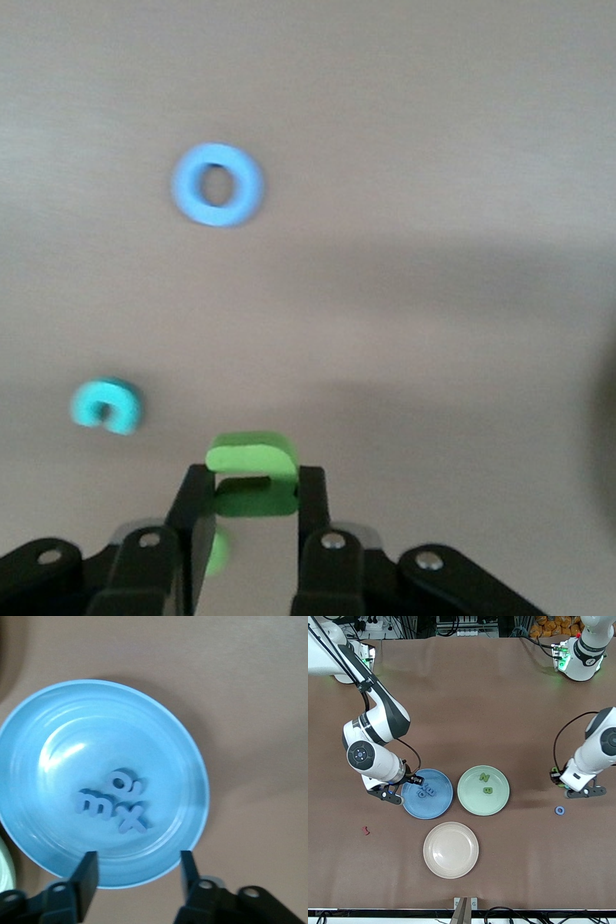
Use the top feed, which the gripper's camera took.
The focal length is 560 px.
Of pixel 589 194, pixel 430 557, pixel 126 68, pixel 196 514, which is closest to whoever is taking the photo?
pixel 430 557

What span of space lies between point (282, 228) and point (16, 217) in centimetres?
10.8

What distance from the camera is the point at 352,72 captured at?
0.723ft

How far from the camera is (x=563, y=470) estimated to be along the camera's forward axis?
25.8 cm

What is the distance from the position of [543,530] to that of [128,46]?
0.278 meters

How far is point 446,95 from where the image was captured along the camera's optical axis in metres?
0.224

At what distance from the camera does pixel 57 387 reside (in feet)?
0.769

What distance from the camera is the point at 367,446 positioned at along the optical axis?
0.249 m

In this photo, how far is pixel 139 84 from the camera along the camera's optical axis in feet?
0.706

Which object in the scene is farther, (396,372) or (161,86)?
(396,372)

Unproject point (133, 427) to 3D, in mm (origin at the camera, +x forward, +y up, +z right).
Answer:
(234, -51, -75)

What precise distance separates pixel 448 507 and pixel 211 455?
150mm

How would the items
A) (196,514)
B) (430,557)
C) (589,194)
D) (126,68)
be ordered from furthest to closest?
(589,194) > (126,68) > (196,514) > (430,557)

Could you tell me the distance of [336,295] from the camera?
23.6cm

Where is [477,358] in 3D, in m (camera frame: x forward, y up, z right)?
(0.245, -0.022, 0.074)

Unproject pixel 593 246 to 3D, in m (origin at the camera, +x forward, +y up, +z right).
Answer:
(0.240, 0.026, 0.122)

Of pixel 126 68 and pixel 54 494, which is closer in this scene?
pixel 126 68

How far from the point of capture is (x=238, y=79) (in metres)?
0.218

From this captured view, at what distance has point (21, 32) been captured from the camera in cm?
20.9

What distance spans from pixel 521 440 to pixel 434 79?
0.528 ft

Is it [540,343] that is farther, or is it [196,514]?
[540,343]

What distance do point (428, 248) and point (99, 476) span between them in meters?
0.174

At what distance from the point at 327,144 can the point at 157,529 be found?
0.525 feet
